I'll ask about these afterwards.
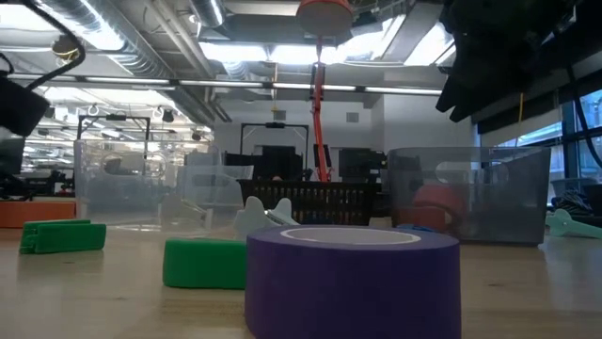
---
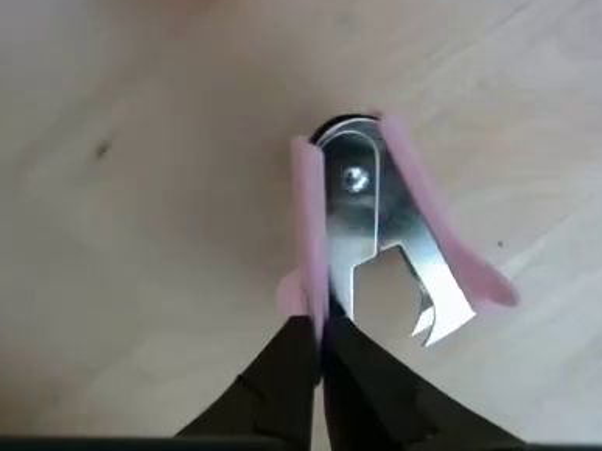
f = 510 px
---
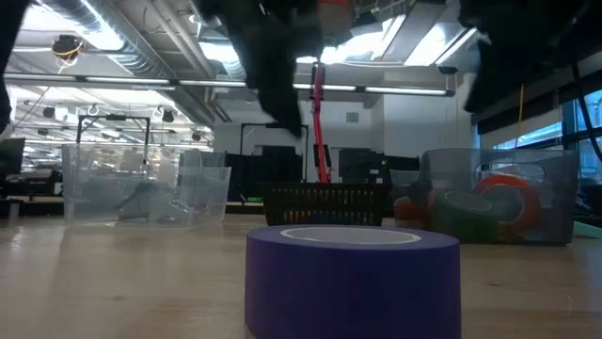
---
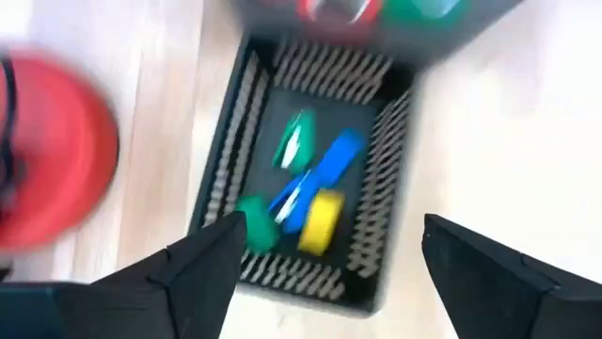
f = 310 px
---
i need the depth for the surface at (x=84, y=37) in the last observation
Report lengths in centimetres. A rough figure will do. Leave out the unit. 25
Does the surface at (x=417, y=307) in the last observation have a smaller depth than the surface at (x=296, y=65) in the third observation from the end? no
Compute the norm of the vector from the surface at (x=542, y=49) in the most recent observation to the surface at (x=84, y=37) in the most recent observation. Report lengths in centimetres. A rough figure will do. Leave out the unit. 37
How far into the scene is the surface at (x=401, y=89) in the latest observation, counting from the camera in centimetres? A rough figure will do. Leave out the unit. 20
